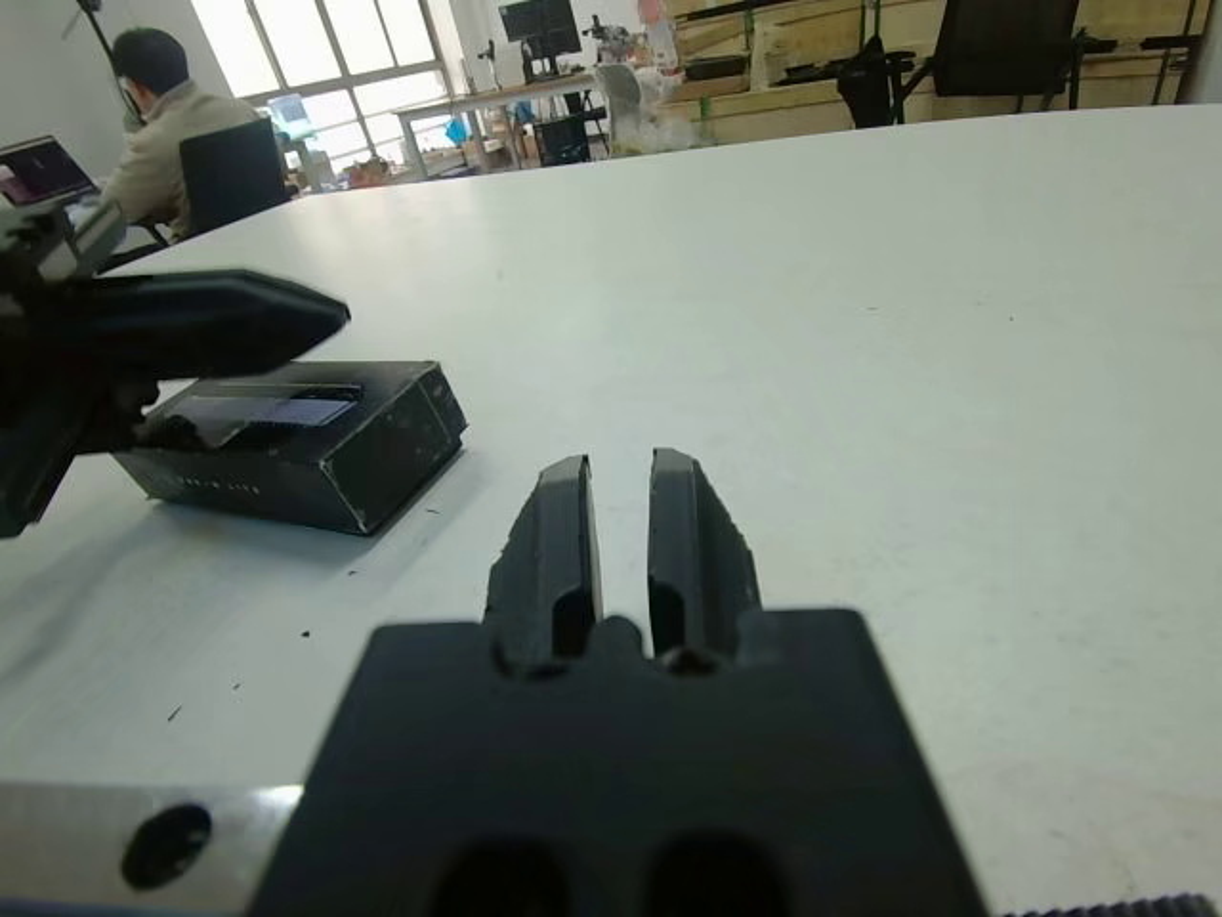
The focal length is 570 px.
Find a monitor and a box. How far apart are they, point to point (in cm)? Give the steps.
Monitor: pixel (41, 172), depth ≈ 202.6 cm
Box: pixel (308, 444), depth ≈ 16.3 cm
Difference in the image plane ≈ 244.2 cm
Depth difference = 202.6 - 16.3 = 186.3 cm
Distance = √(difference in the image plane² + depth difference²) = √(244.2² + 186.3²) = 307.2 cm
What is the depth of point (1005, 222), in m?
0.29
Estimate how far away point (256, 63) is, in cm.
331.1
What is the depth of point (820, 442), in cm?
16.8
